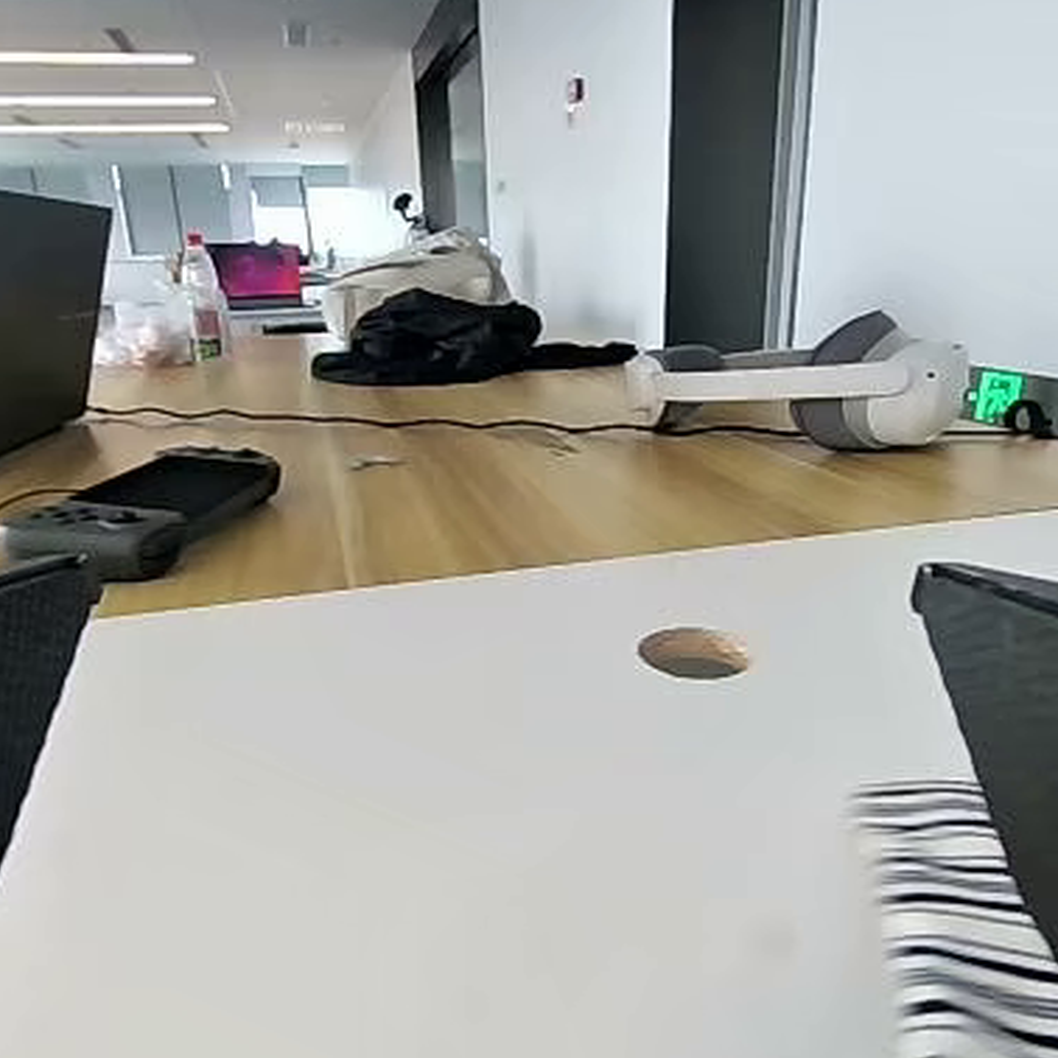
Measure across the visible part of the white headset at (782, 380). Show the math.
Actual size: about 27.5 cm
Edges: (628, 380), (967, 380)
Size in the image = 967 - 628 = 339 px
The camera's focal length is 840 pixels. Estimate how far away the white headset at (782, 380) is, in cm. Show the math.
Distance from the camera = focal length * actual size / size in the image = 840 * 27.5 / 339 = 68.1 cm
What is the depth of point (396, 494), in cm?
63.2
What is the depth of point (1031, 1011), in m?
0.20
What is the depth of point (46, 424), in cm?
85.1
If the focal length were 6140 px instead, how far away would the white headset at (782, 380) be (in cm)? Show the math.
Distance from the camera = focal length * actual size / size in the image = 6140 * 27.5 / 339 = 498.1 cm
